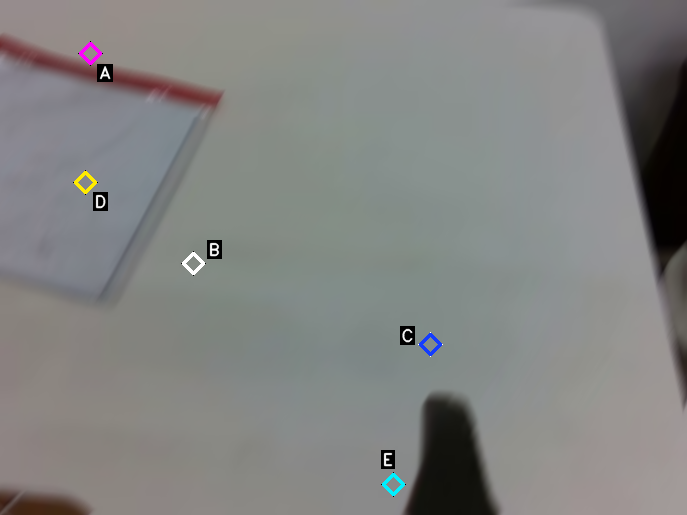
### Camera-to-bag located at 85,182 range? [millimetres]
574 mm.

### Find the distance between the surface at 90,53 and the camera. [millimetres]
661 mm from the camera.

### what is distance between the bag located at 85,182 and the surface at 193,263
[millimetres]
Somewhere around 129 mm.

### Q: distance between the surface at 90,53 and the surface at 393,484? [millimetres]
Somewhere around 507 mm.

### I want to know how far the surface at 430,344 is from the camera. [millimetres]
About 512 mm.

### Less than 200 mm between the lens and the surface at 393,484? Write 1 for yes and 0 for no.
0

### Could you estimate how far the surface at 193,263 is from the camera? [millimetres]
Its depth is about 538 mm.

